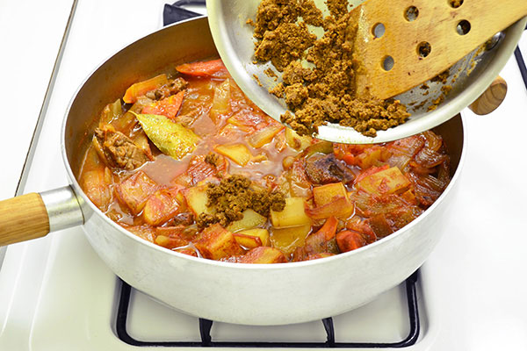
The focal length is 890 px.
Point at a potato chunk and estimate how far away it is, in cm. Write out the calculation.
Pixel: (385, 182)
Endpoints: (357, 185), (409, 181)
Size in the image = √((409 - 357)² + (185 - 181)²) = 52 px
Physical size ≈ 3.4 cm
Distance = focal length × physical size / size in the image = 890 × 3.4 / 52 = 58.2 cm
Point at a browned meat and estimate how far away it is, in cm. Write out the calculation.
Pixel: (118, 149)
Endpoints: (94, 134), (141, 164)
Size in the image = √((141 - 94)² + (164 - 134)²) = 56 px
Physical size ≈ 3.8 cm
Distance = focal length × physical size / size in the image = 890 × 3.8 / 56 = 60.4 cm
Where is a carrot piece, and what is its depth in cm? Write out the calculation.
Pixel: (204, 68)
Endpoints: (176, 68), (226, 68)
Size in the image = 226 - 176 = 50 px
Physical size ≈ 3.7 cm
Distance = focal length × physical size / size in the image = 890 × 3.7 / 50 = 65.9 cm
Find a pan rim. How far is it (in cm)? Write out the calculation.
Pixel: (236, 265)
Endpoints: (64, 156), (408, 230)
Size in the image = √((408 - 64)² + (230 - 156)²) = 352 px
Physical size ≈ 19.8 cm
Distance = focal length × physical size / size in the image = 890 × 19.8 / 352 = 50.1 cm
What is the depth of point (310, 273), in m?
0.472
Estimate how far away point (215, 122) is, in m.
0.633
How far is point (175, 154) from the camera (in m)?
0.607
